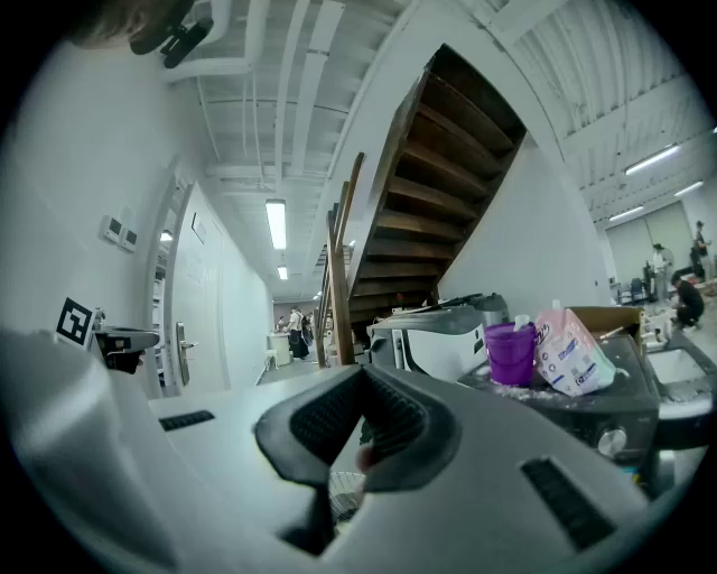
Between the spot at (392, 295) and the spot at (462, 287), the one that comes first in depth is the spot at (462, 287).
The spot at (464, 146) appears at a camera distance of 0.96 m.
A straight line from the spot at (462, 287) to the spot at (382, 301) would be 0.99 m long.
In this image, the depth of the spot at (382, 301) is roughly 2.14 m.
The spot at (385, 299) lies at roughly 2.16 m from the camera.
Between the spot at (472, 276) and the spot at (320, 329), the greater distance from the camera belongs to the spot at (320, 329).
